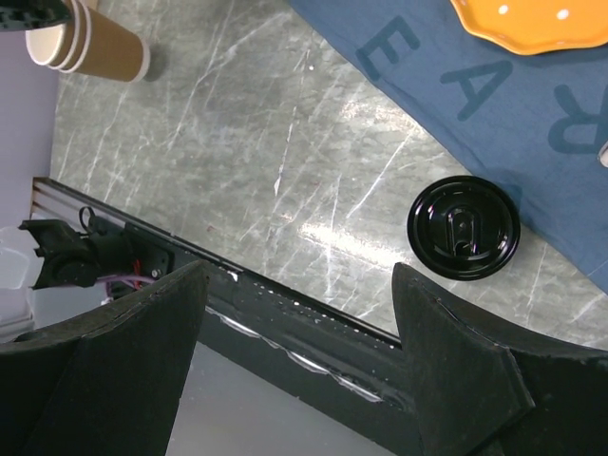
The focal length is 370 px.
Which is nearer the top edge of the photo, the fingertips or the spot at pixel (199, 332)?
The fingertips
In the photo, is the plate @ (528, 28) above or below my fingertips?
Above
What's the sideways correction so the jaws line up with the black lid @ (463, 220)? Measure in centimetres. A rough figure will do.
Right 14 cm
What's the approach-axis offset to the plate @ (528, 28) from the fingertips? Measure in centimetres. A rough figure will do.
Approximately 25 cm
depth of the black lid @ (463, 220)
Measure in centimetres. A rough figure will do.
Approximately 33 cm
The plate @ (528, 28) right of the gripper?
Yes
